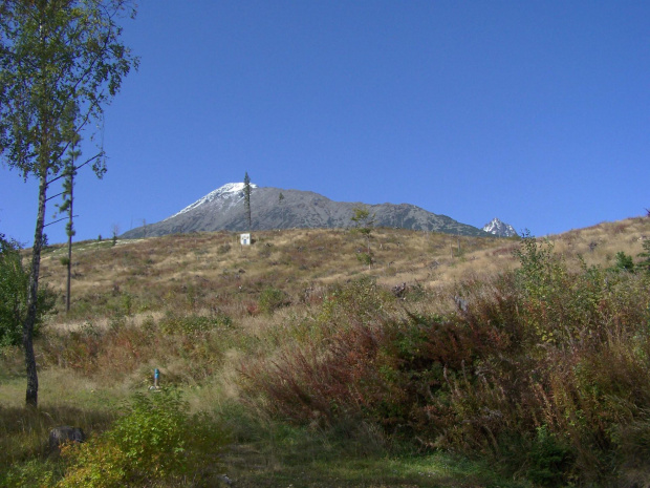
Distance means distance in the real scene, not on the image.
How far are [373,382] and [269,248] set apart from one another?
53207 mm

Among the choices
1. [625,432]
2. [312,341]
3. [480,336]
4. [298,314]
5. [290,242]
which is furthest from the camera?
[290,242]

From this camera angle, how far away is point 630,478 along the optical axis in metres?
4.32

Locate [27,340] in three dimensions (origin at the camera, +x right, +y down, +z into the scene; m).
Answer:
(-5.18, 1.68, 8.47)

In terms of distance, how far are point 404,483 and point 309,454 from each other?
161 cm

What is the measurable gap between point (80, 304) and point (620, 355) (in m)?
35.1

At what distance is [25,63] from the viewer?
8102mm

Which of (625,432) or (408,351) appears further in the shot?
(408,351)

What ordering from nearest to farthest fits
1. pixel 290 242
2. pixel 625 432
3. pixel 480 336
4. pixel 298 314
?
1. pixel 625 432
2. pixel 480 336
3. pixel 298 314
4. pixel 290 242

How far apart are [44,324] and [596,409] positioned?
1801cm

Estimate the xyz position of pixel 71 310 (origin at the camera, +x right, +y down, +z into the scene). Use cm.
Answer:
(-1670, 436, 3206)

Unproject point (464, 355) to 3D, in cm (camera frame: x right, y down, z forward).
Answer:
(187, 149, 650)

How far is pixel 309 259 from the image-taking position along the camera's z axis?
5359 centimetres

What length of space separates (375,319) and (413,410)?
2.27 metres

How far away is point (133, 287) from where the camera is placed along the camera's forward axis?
146ft

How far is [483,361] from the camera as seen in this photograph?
246 inches

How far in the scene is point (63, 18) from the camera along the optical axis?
8.43 meters

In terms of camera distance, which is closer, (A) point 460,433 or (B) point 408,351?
(A) point 460,433

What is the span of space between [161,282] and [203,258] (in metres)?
11.1

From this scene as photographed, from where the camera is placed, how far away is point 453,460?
5602 mm

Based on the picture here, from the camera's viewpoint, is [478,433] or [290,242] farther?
[290,242]

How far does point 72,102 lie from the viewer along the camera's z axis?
877cm

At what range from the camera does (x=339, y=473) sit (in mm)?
5379
